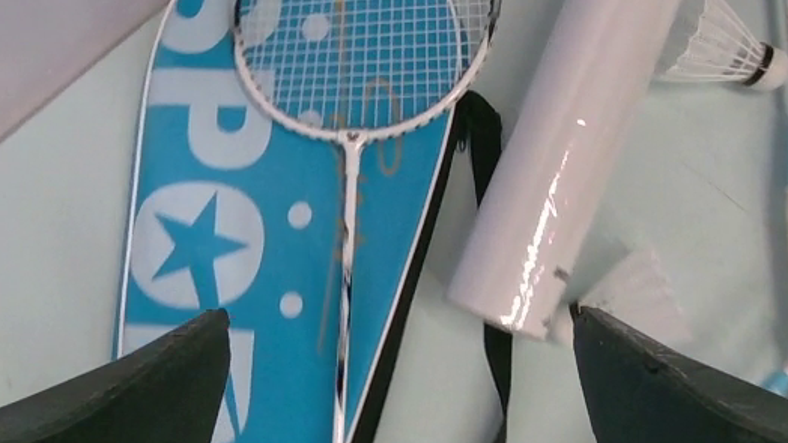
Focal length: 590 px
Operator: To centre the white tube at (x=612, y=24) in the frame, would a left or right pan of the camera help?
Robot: Right.
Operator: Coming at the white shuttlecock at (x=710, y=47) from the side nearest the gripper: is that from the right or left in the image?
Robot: Left.
